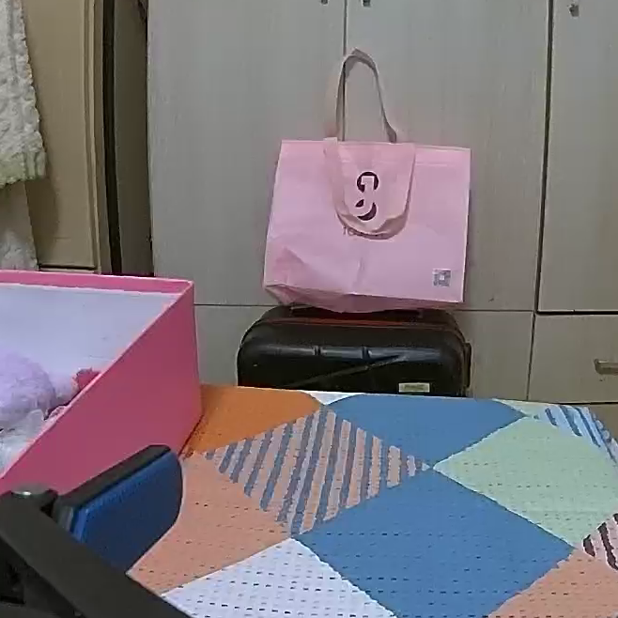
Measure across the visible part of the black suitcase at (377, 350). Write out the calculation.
Real size ~ 35.7 cm
Edges: (239, 346), (471, 354)
Size in pixels = sqrt((471 - 239)**2 + (354 - 346)**2) = 232 px
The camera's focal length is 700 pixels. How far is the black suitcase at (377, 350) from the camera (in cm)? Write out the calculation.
Distance from the camera = focal length * real size / size in pixels = 700 * 35.7 / 232 = 107.7 cm
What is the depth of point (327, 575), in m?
0.360
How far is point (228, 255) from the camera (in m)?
1.219
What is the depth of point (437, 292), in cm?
107.3
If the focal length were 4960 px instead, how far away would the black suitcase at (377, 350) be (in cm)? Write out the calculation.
Distance from the camera = focal length * real size / size in pixels = 4960 * 35.7 / 232 = 763.2 cm
